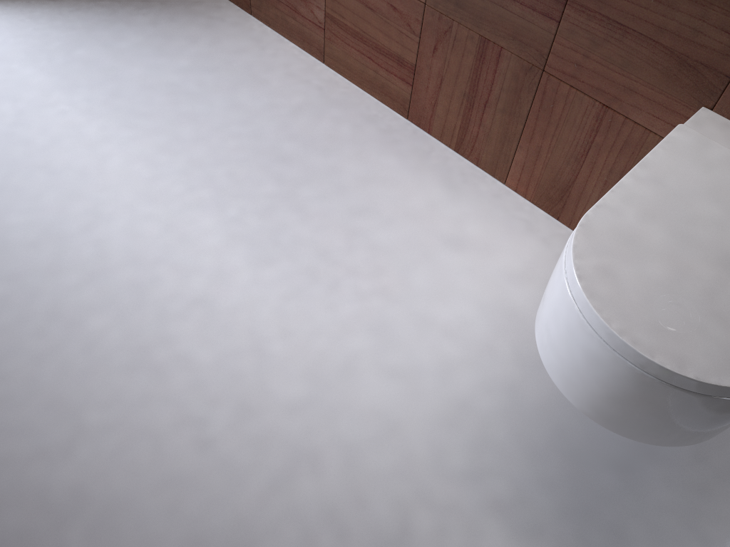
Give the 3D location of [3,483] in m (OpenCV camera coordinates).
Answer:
(-0.58, 0.34, 1.01)

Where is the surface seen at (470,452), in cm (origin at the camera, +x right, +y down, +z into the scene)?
(18, 31, 110)

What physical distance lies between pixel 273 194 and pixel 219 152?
7.5 inches

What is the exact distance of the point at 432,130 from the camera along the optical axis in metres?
1.59

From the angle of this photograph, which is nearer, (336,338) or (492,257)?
(336,338)

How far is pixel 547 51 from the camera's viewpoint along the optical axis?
123cm

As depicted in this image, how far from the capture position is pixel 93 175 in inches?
56.6

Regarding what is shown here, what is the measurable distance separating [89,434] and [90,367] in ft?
0.43

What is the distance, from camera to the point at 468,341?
1.24 metres

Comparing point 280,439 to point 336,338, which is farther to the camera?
point 336,338

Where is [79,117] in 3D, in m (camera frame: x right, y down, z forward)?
(-0.70, -0.39, 1.56)

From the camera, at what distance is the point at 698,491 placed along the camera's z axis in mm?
1083

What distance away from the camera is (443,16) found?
1367 millimetres

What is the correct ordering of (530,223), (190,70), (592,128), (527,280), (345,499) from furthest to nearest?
(190,70) → (530,223) → (527,280) → (592,128) → (345,499)

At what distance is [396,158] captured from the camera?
1546 millimetres

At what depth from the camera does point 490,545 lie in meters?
1.00

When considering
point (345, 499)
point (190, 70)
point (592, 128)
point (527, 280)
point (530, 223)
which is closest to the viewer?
point (345, 499)

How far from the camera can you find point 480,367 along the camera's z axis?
120cm

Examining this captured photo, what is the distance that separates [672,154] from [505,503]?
2.01 ft

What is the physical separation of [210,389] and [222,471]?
0.51 ft

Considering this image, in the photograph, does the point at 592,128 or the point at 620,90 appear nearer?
the point at 620,90

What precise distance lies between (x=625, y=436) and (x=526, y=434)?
0.27m

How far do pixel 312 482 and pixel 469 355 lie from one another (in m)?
0.38
